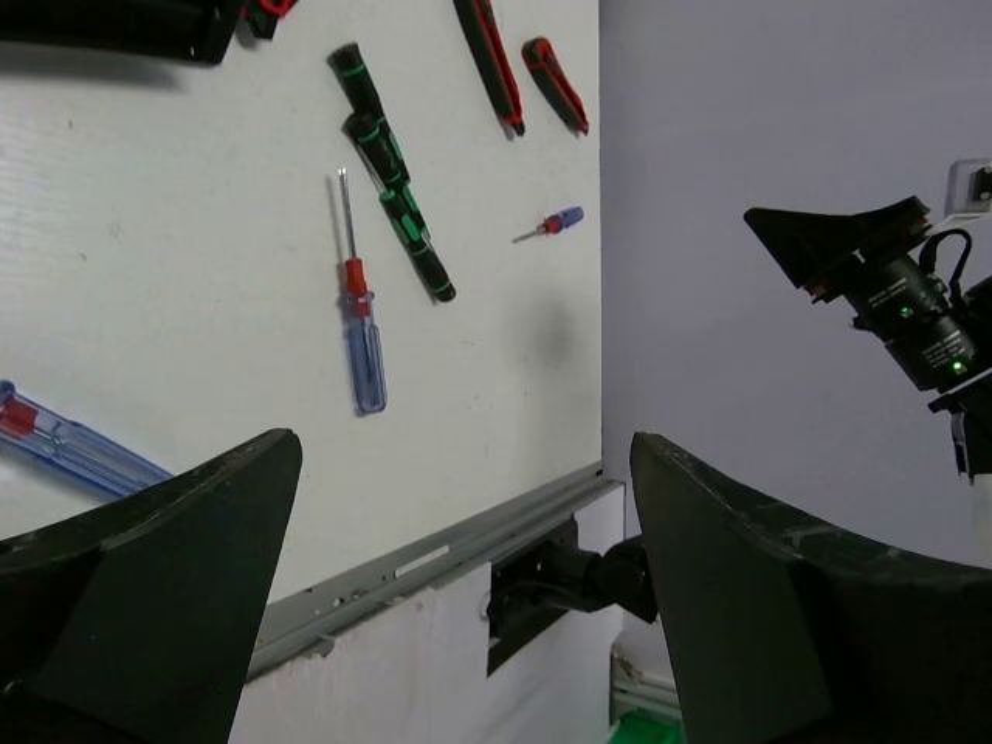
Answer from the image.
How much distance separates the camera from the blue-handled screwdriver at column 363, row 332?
0.406 m
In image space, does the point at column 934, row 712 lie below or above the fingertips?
below
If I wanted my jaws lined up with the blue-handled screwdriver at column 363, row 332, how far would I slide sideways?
left by 0.077 m
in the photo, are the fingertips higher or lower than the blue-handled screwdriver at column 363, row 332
lower
